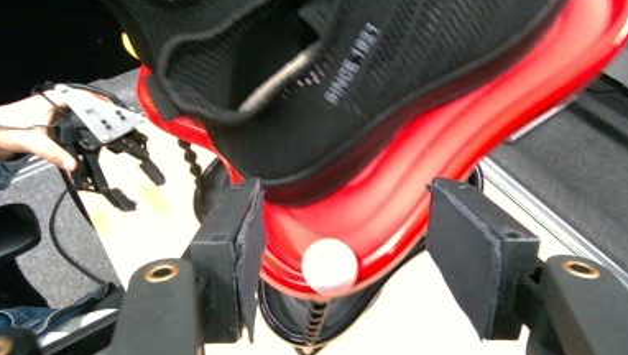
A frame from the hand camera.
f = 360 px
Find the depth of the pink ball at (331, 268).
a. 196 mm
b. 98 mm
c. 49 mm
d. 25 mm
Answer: a.
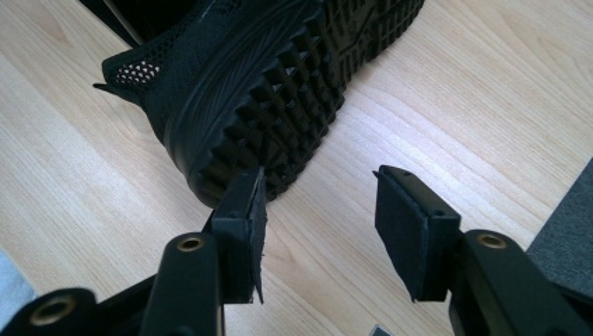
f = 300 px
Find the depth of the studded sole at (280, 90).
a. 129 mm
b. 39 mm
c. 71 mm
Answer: a.
